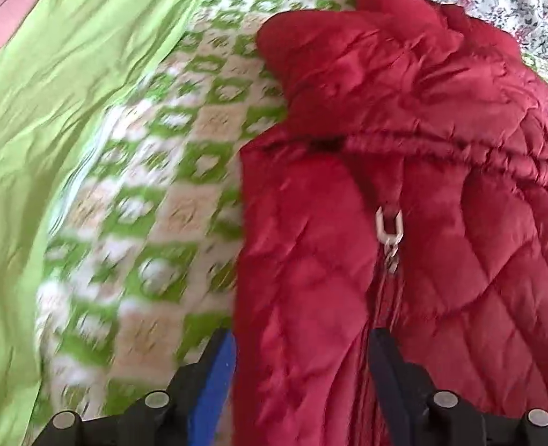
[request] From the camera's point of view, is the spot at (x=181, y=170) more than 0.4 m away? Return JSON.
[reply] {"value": false}
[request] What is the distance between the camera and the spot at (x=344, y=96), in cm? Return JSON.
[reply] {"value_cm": 22.5}
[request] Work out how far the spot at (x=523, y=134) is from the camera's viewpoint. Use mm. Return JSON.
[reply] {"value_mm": 222}
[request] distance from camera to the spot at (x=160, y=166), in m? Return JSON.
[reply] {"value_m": 0.250}
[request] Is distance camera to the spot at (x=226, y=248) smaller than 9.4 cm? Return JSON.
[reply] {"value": false}
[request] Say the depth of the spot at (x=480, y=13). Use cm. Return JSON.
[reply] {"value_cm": 39.7}
